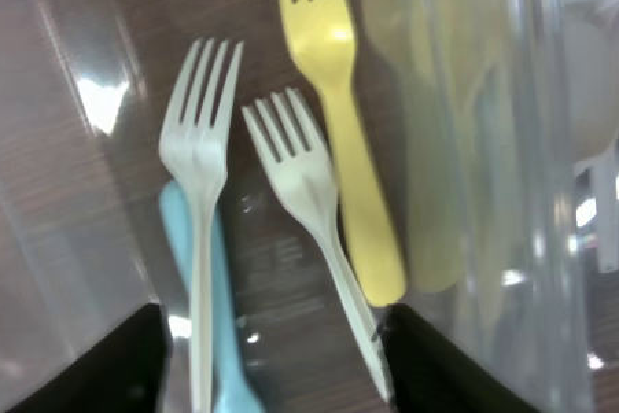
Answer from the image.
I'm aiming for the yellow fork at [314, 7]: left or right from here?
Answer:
right
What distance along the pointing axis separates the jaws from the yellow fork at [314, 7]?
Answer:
11.0 centimeters
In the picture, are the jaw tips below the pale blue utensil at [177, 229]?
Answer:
yep
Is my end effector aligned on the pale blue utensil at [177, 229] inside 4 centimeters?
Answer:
nope
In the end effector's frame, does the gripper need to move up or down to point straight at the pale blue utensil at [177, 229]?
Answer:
down
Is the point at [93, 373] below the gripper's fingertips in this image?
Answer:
yep
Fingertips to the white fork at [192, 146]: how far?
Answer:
10.2 centimeters
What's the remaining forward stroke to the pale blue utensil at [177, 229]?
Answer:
8.8 centimeters
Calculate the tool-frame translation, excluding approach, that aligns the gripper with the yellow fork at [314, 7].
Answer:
right: 1.4 centimeters, up: 5.2 centimeters
